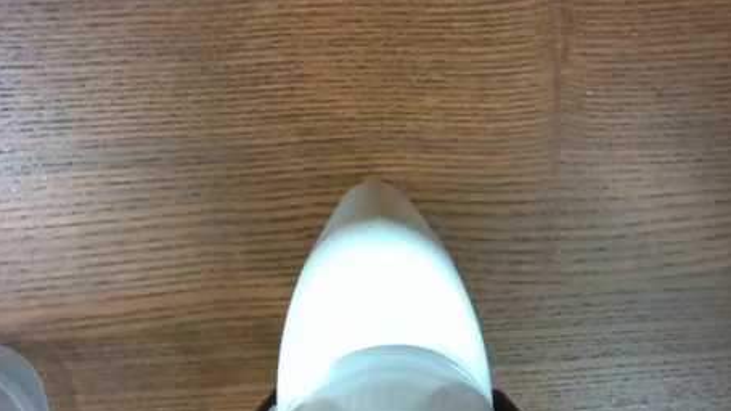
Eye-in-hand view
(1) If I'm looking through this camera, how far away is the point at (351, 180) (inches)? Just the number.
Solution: 6.6
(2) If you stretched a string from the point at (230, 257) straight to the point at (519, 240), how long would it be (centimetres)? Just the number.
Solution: 9.6
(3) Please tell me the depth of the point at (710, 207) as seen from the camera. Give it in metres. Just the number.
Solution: 0.173
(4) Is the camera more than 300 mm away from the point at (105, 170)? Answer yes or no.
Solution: No.
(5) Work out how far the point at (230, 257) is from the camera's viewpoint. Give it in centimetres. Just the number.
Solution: 17.1
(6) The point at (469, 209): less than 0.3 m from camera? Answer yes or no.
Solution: Yes.
